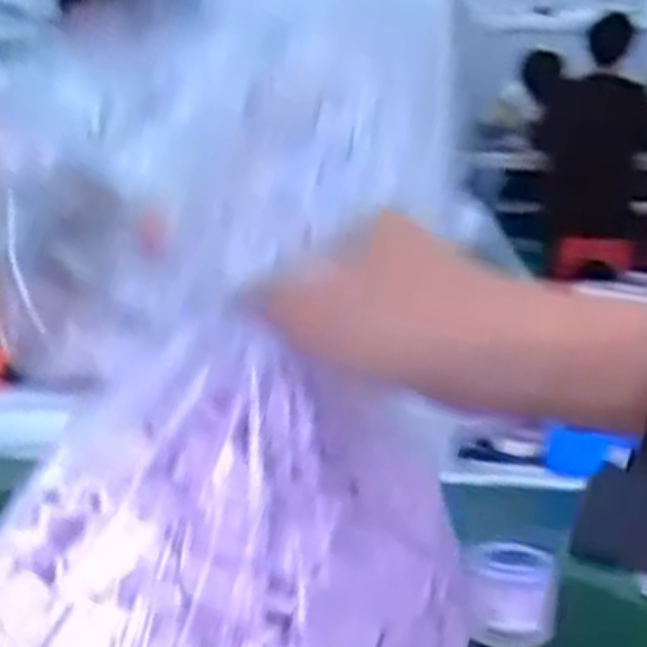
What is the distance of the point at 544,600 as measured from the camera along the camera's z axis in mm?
730

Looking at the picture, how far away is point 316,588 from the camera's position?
0.373m

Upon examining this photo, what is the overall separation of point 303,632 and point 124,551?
0.209ft

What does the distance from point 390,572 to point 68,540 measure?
0.120 metres

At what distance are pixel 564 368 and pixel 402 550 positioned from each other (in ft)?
0.339

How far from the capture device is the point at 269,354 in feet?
1.258

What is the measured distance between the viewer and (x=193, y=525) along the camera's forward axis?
14.39 inches

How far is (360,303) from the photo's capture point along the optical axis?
0.358 meters

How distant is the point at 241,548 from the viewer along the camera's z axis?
1.198 ft

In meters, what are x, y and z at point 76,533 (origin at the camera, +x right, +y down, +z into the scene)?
(-0.079, 0.067, 0.364)

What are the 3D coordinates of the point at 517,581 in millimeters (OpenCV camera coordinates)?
(124, 165, 747)

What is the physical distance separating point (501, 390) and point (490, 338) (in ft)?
0.071

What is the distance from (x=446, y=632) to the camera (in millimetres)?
439

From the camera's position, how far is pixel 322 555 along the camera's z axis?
0.378m

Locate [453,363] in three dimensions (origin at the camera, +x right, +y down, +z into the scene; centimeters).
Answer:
(4.0, 1.3, 36.9)

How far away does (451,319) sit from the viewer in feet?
1.182
